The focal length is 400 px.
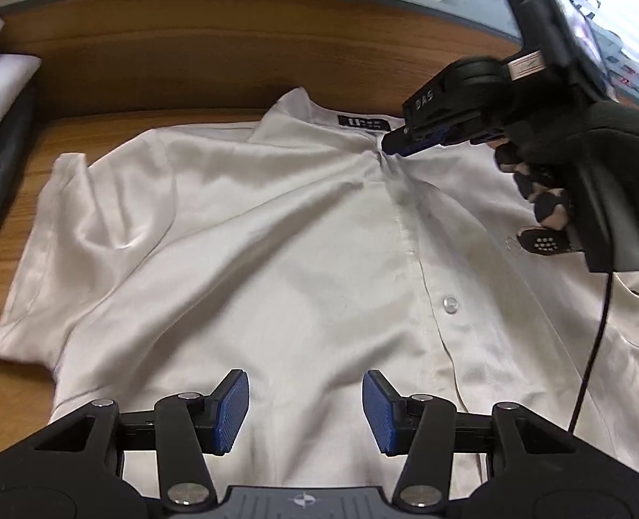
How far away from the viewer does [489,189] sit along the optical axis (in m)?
0.34

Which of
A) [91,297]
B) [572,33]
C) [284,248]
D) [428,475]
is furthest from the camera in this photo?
[284,248]

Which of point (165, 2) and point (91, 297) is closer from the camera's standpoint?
point (91, 297)

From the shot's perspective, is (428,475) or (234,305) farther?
(234,305)

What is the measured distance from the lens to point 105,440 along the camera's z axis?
6.9 centimetres

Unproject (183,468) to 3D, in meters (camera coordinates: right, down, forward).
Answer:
(-0.025, 0.039, 0.063)

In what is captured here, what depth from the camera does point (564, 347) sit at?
25.0 centimetres

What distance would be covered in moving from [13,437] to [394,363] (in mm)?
223

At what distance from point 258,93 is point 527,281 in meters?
0.29

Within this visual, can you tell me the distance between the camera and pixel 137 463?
6.07 inches

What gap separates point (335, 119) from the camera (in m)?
0.36

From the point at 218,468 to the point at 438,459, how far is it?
0.442 ft

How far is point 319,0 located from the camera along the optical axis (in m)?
0.29

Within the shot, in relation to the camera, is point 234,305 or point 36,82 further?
point 36,82

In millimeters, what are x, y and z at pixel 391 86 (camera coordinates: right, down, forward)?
(72, -174, 368)

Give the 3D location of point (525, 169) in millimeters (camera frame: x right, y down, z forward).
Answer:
(117, -53, 201)

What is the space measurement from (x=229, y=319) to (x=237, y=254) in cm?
3.9

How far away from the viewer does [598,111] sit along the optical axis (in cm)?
14.9

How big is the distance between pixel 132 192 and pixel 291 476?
0.707 feet

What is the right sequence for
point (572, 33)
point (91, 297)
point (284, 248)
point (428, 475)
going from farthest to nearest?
1. point (284, 248)
2. point (91, 297)
3. point (572, 33)
4. point (428, 475)

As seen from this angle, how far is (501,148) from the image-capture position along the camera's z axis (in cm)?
22.1

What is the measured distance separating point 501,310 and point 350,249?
117 millimetres

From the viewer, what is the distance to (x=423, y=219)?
0.30 m
